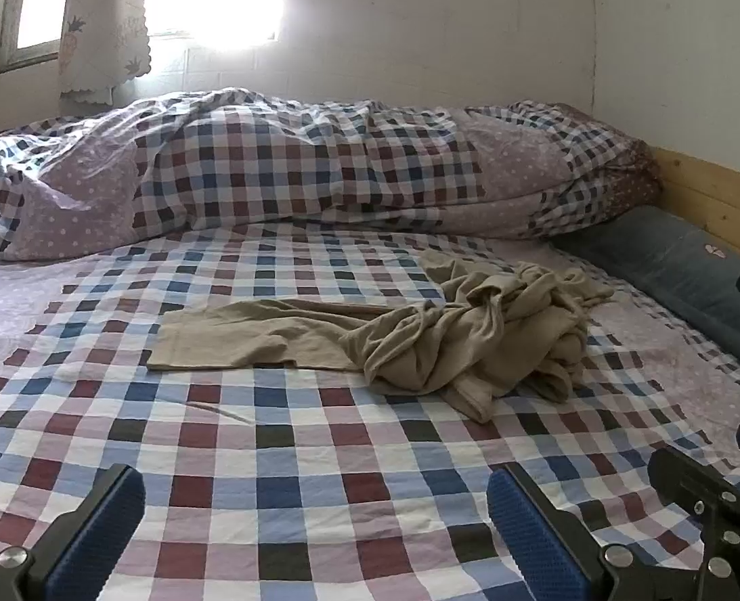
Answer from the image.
Let me know the depth of point x=13, y=522. Measure in cm.
13.6cm

Of the two, point x=95, y=304 and point x=427, y=58, which one is farther back?
Point x=427, y=58

Which is nearer in depth, point x=18, y=388 or point x=10, y=432?
Point x=10, y=432

Looking at this photo, what's the depth of point x=23, y=158? Measure in cm.
57.0cm

From this vantage point, how far off is point x=44, y=383? Measure in cm.
25.5cm

Length of the straight line joining point x=44, y=383 and point x=18, y=388? Measure in cm.
2.5cm

distance point x=95, y=304 and point x=427, y=58
Measure in cm.
118.4cm

